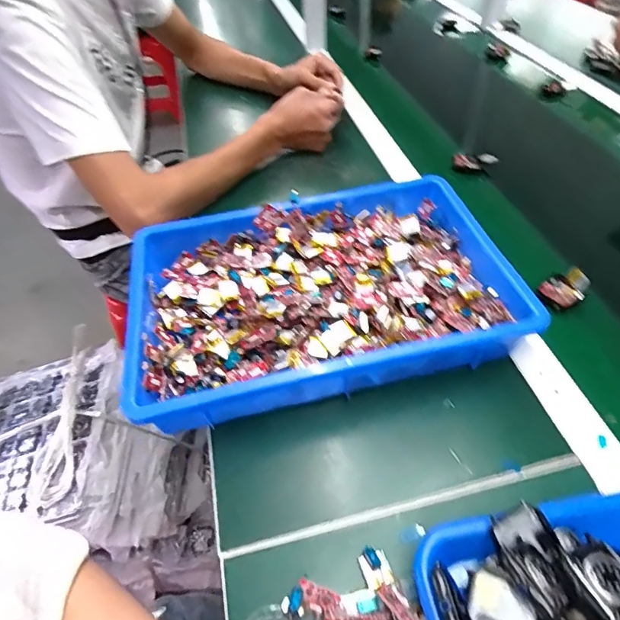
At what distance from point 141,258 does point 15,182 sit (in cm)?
46.3

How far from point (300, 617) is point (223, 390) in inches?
6.43

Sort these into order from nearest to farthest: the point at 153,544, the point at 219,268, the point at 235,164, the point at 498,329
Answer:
the point at 498,329 < the point at 219,268 < the point at 235,164 < the point at 153,544

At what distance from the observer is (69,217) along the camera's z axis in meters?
0.810

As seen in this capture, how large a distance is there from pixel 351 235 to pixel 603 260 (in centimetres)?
106.5

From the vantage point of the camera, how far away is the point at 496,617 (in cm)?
25.7

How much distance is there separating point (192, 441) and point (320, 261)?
1.799 feet

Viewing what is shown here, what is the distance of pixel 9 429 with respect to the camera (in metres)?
0.805

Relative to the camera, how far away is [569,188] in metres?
0.835

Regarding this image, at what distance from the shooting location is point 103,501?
65.9cm

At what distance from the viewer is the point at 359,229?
0.503 meters

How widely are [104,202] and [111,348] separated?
0.266 metres

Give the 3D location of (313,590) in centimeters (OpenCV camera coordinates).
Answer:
(0.3, 18.7, 29.7)

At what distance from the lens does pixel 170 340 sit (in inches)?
18.01

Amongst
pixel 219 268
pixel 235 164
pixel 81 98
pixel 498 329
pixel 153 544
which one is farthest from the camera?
pixel 153 544

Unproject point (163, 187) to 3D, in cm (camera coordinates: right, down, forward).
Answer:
(-23.0, -19.4, 69.7)

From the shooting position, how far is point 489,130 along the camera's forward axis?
125.1 centimetres

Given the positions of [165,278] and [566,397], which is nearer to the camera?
[566,397]

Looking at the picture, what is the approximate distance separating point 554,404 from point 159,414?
0.336 meters

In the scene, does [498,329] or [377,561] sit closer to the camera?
[377,561]

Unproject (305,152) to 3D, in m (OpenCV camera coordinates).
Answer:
(-0.007, -0.261, 0.730)

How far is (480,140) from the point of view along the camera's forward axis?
4.161 ft

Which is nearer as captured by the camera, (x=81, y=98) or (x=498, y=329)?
(x=498, y=329)
